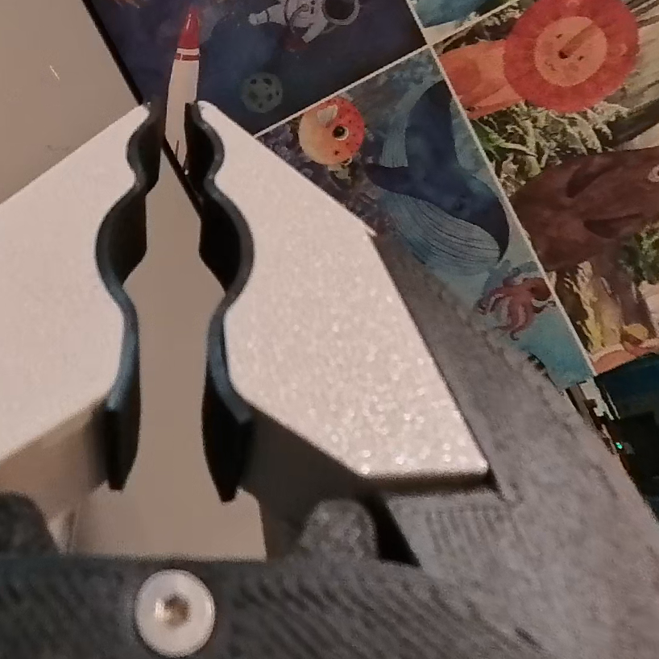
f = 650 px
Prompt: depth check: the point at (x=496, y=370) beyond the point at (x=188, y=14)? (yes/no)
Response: No.

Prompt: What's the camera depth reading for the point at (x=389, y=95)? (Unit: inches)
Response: 10.0 inches.

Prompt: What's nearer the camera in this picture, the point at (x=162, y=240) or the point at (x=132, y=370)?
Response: The point at (x=132, y=370).

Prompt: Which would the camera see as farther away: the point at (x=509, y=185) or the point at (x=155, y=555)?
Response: The point at (x=509, y=185).

